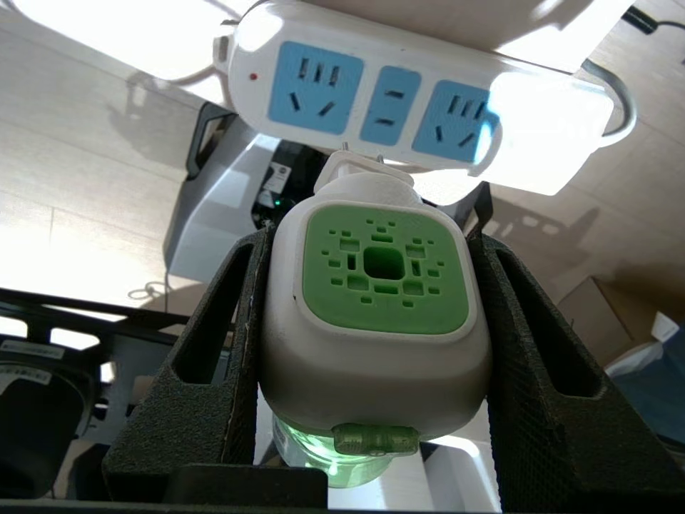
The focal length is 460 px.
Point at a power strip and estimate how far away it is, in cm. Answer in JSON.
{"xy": [341, 79], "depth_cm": 20.4}
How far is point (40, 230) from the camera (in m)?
1.227
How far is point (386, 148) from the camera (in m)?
0.220
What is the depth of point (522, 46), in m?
0.229
